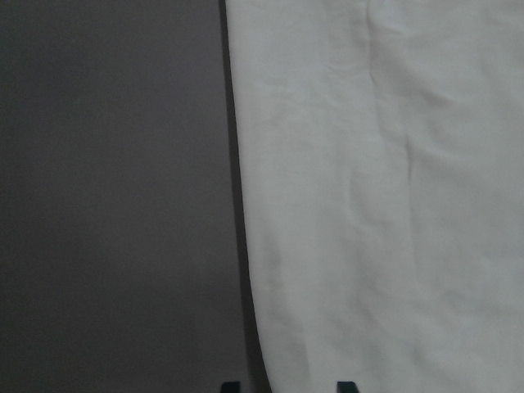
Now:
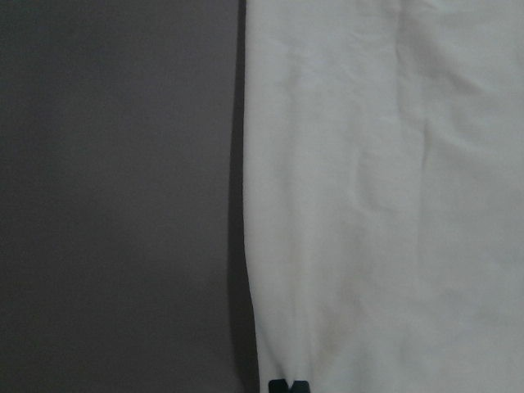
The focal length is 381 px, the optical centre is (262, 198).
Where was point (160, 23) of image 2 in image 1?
[154, 80]
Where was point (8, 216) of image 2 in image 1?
[37, 275]
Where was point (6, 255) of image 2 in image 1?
[40, 310]
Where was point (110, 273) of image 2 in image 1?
[135, 314]
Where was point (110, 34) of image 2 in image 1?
[109, 97]
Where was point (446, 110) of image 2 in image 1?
[424, 125]
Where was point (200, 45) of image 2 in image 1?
[192, 95]
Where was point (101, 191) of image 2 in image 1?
[119, 241]
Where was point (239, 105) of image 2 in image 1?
[234, 145]
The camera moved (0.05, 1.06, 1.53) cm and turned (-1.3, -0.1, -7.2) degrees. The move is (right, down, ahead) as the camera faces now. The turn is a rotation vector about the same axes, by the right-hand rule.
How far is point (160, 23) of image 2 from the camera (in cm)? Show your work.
Match in image 1: (154, 80)
Lens distortion: small
With the camera's turn undone = (154, 80) rotated by (1.3, 0.1, 7.2) degrees = (170, 58)
Disparity in y = 58 − 23 = 35 px
Pixels from centre = 58 − 198 = -140 px
Depth = (focal length × move down − pixels from centre × move ahead) ÷ disparity = (381 × 1.06 − (-140) × 1.53) ÷ 35 = (403.86 − (-214.2)) ÷ 35 = 618.06 ÷ 35 = 17.7 cm
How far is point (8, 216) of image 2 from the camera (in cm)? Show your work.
Match in image 1: (37, 275)
Lens distortion: small
With the camera's turn undone = (37, 275) rotated by (1.3, 0.1, 7.2) degrees = (31, 237)
Disparity in x = 31 − 8 = 23 px
Pixels from centre = 31 − 262 = -231 px
Depth = (focal length × move right − pixels from centre × move ahead) ÷ disparity = (381 × 0.05 − (-231) × 1.53) ÷ 23 = (19.05 − (-353.43)) ÷ 23 = 372.48 ÷ 23 = 16.2 cm
